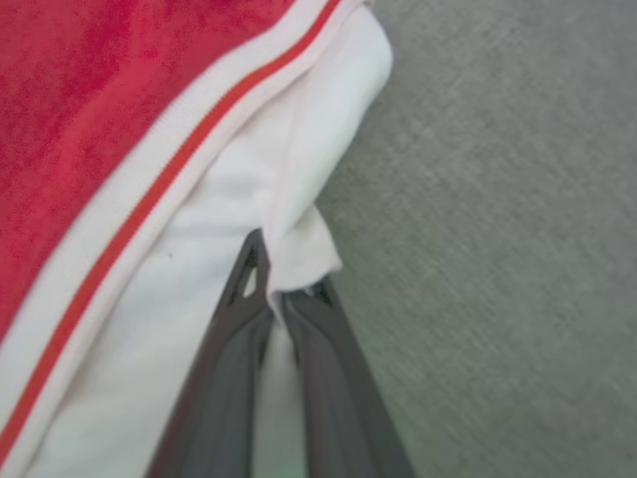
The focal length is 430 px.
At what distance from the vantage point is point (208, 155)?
0.104 metres

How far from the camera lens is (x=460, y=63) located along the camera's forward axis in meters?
0.130

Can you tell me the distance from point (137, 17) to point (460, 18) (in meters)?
0.095

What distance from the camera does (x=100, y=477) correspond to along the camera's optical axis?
100mm

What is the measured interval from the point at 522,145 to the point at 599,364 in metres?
0.070

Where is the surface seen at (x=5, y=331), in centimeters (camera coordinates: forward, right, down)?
(10.0, -7.9, 2.4)

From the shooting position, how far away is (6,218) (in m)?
0.101

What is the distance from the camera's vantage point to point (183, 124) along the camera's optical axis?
0.343ft

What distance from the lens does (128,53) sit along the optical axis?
0.348 feet

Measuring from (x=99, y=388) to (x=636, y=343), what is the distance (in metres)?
0.156

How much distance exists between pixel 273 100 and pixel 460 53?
6.2 cm

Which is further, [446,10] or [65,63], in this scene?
[446,10]

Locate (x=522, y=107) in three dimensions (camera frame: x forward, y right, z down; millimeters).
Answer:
(134, 62, -40)

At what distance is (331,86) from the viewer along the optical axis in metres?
0.103

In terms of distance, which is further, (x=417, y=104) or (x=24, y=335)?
(x=417, y=104)

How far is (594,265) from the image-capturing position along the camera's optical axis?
0.448 feet

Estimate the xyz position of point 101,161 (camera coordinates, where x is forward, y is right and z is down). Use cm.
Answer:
(10.3, -5.6, -2.0)

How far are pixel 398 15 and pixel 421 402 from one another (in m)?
0.113

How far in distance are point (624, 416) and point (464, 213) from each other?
0.080 m

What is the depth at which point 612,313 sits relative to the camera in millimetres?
137
